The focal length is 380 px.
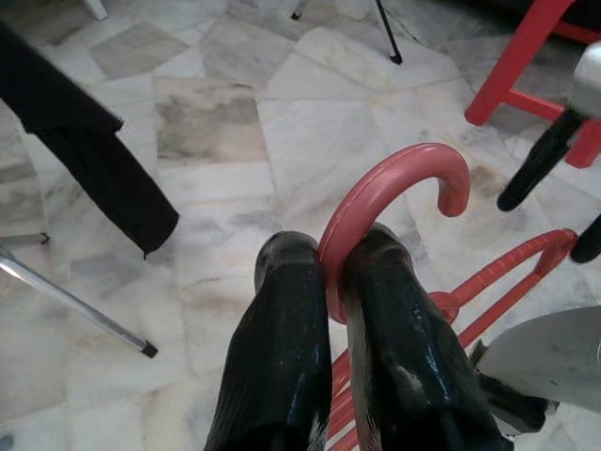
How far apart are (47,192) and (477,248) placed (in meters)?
1.134

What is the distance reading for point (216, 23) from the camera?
129.3 centimetres

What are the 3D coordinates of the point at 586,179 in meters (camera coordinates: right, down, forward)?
(0.730, -0.109, 0.971)

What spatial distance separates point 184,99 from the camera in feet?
3.763

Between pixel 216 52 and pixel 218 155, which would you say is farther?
pixel 216 52

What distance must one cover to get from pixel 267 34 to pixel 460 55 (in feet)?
2.065

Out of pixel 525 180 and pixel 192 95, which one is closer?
pixel 525 180

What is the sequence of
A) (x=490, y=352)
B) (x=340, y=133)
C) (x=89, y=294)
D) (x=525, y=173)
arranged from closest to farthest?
(x=525, y=173), (x=490, y=352), (x=89, y=294), (x=340, y=133)

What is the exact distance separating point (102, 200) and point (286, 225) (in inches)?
16.73

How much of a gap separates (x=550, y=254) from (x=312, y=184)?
0.754 meters

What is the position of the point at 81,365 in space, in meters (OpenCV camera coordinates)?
(-0.493, 0.315, 0.821)

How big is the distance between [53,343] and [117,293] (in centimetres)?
17.1

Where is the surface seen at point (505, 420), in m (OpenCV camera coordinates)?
(0.211, 0.208, 0.391)

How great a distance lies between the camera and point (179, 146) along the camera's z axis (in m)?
1.067

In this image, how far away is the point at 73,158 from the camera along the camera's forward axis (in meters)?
0.570

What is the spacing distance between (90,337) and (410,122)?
0.982 m

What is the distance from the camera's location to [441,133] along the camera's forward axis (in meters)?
1.046

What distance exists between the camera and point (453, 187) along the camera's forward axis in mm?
99

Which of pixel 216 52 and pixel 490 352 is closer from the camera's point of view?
pixel 490 352

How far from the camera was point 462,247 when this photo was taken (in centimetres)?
89.4

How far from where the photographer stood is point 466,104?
42.87 inches

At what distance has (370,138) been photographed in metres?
1.047

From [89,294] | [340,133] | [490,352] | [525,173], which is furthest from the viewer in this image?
[340,133]
